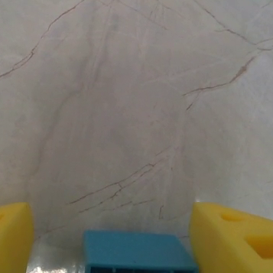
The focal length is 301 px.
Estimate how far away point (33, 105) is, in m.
0.098
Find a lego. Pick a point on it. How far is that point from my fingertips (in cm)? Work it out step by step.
Where the fingertips would meet: at (111, 218), depth ≈ 9.3 cm
Lego: at (139, 258), depth ≈ 8.4 cm
Ahead = object depth - fingertip depth = 8.4 - 9.3 = -0.9 cm
Right of the fingertips ≈ 0.8 cm
Down from the fingertips ≈ 0.8 cm
Straight-line distance = √(ahead² + right² + down²) = √((-0.9)² + 0.8² + 0.8²) = 1.4 cm
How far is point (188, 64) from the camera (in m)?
0.104
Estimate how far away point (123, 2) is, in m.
0.100
